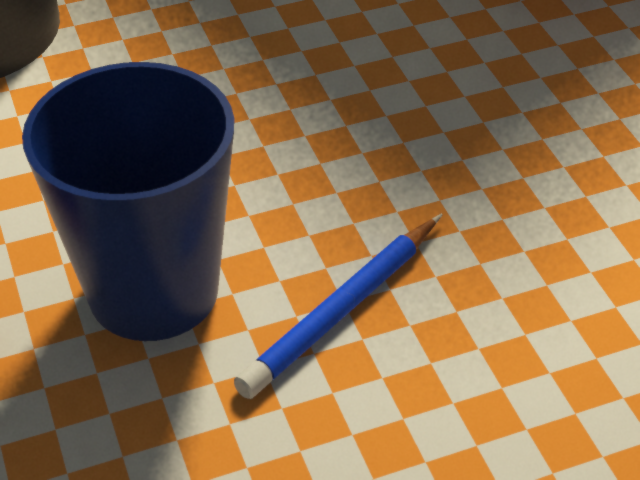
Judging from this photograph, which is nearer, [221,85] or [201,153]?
[201,153]

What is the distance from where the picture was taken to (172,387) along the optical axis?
0.470 meters

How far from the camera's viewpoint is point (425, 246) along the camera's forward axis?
522 millimetres

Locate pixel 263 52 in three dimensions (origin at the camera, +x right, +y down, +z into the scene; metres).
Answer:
(-0.029, -0.095, 0.617)

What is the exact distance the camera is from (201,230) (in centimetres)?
44.6

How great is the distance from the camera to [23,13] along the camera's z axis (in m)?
0.592

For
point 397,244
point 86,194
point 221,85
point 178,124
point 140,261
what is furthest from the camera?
point 221,85

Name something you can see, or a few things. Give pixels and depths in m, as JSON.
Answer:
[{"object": "cup", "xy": [129, 149], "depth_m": 0.487}]

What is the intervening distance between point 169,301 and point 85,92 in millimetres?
86

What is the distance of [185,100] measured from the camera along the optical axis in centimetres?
46.9

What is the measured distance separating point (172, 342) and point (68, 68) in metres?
0.188

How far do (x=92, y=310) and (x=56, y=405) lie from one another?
0.044 m

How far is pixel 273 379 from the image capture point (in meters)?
0.469

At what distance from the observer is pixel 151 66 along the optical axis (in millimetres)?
465

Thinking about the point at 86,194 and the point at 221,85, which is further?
the point at 221,85

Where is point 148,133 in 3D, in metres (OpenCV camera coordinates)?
(-0.068, -0.042, 0.484)

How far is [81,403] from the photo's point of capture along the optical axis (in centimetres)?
46.5

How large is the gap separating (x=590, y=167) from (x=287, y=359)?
18.0cm
